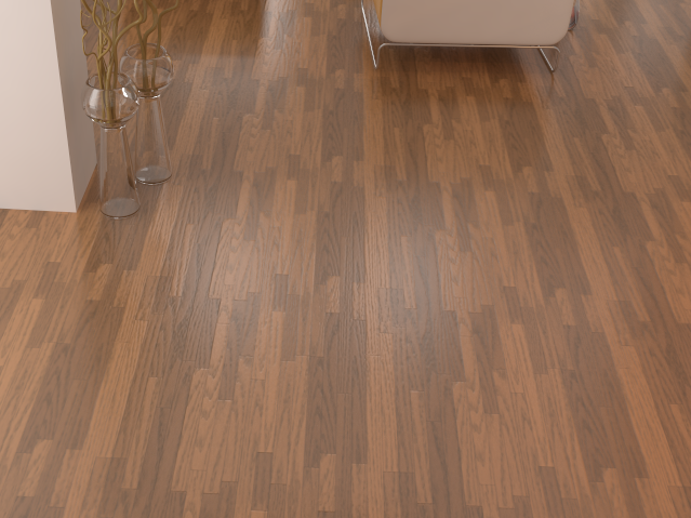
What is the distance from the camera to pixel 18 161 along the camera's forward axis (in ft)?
11.3

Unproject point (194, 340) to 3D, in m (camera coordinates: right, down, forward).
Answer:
(-0.49, 0.26, 3.09)

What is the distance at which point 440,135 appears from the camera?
420 cm

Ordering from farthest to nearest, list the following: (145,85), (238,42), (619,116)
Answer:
1. (238,42)
2. (619,116)
3. (145,85)

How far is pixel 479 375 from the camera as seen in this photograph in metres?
3.04

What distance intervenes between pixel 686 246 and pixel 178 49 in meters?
2.57

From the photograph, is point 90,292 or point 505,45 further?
point 505,45

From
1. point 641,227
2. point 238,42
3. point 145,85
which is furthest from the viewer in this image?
point 238,42

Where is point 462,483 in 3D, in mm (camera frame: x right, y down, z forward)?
(323, 622, 2702)

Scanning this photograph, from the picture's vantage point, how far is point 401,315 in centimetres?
324

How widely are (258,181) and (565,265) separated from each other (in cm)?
124

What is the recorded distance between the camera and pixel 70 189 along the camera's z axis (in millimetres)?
3526

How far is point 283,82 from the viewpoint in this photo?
450cm

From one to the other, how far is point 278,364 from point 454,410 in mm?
562

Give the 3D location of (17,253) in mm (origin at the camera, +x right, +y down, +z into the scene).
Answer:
(-1156, -19, 3375)

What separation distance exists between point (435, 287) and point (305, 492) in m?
1.00

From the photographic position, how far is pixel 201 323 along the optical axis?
315 cm

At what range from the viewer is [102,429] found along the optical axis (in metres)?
2.77

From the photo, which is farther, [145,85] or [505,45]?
[505,45]

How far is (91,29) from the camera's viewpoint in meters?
4.83

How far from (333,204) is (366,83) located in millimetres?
1037

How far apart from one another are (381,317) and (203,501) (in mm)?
919

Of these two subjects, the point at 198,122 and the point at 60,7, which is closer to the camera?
the point at 60,7
